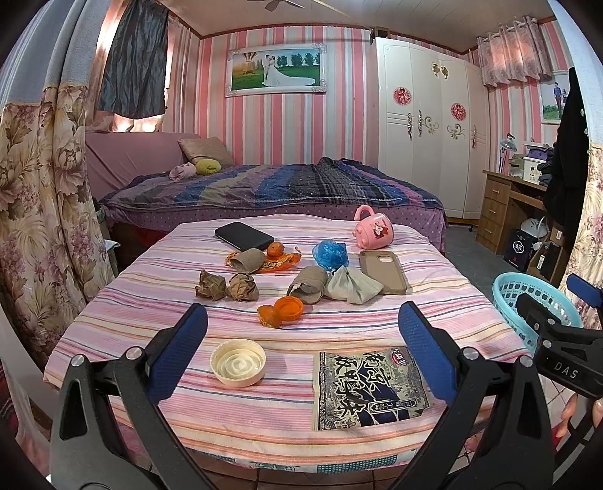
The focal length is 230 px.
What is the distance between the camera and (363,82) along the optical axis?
244.7 centimetres

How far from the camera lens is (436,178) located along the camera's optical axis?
226.2cm

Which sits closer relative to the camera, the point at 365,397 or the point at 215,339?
the point at 365,397

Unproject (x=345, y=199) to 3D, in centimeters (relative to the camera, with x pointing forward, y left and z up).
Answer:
(105.4, -20.5, 18.5)

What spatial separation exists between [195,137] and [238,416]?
10.444 ft

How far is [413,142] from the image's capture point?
7.031ft

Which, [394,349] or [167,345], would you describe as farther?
[394,349]

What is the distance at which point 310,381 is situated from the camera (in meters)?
0.209

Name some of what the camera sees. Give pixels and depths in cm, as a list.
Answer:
- orange cap [289, 309]: 31.3 cm
- black wallet [244, 236]: 53.8 cm
- small orange [275, 250]: 47.4 cm
- pink mug [373, 231]: 48.6 cm
- phone case [383, 271]: 41.6 cm
- blue plastic ball [331, 253]: 40.6 cm

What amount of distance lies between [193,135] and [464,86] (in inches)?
138.30

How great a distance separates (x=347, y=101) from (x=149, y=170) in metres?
2.424

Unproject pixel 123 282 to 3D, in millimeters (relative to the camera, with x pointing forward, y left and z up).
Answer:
(346, 342, -82)

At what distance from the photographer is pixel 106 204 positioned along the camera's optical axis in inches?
42.98

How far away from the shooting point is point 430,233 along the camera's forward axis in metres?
1.044

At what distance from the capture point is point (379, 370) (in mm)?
204

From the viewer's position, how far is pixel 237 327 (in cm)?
28.2

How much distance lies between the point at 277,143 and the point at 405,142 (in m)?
1.574

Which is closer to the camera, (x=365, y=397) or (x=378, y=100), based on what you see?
(x=365, y=397)
